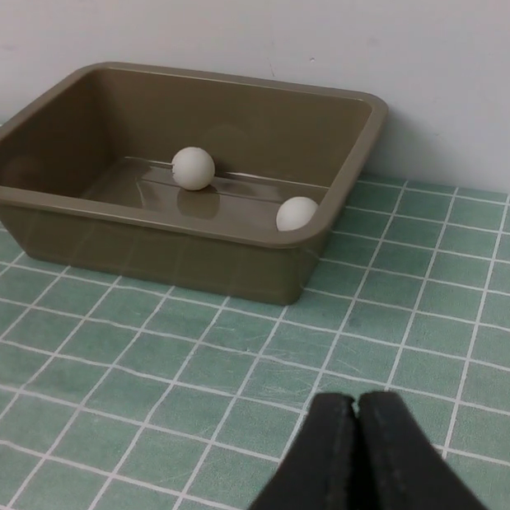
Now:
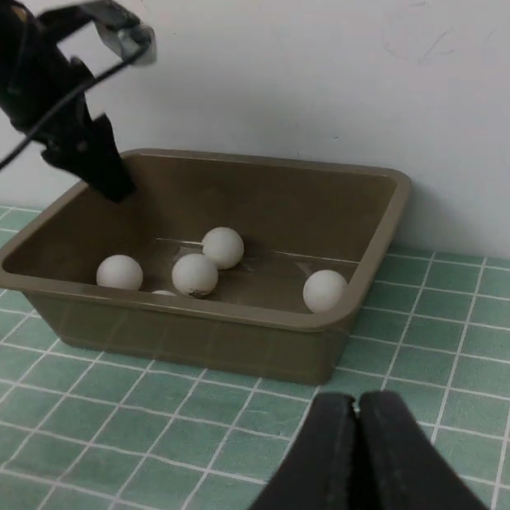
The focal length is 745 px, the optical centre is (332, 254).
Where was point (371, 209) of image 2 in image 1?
[344, 134]
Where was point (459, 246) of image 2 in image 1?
[431, 176]
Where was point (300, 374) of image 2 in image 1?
[268, 294]
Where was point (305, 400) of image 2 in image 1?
[272, 318]
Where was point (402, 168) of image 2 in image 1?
[378, 93]
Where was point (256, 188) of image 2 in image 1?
[229, 107]
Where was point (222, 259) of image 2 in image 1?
[192, 180]
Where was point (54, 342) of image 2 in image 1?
[19, 255]
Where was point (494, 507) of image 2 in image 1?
[455, 424]
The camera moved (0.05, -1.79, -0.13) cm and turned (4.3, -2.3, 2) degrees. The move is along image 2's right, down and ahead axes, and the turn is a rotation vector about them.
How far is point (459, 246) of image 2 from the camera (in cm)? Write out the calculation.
Same point in image 1: (431, 176)
Lens distortion: small
Without the rotation = (431, 176) rotated by (-4.3, 2.3, -2) degrees = (459, 228)
Parallax in y = 228 - 246 = -18 px
Pixels from centre = 228 - 254 = -26 px
Depth = (focal length * move down - pixels from centre * move ahead) / parallax = (745 * (-1.79) - (-26) * (-0.13)) / (-18) = (-1333.55 - 3.38) / (-18) = -1336.93 / (-18) = 74.3 cm
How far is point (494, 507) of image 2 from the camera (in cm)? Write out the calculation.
Same point in image 1: (455, 424)
Lens distortion: small
Without the rotation = (455, 424) rotated by (-4.3, 2.3, -2) degrees = (496, 480)
Parallax in y = 480 - 507 = -27 px
Pixels from centre = 480 - 254 = 226 px
Depth = (focal length * move down - pixels from centre * move ahead) / parallax = (745 * (-1.79) - 226 * (-0.13)) / (-27) = (-1333.55 - (-29.38)) / (-27) = -1304.17 / (-27) = 48.3 cm
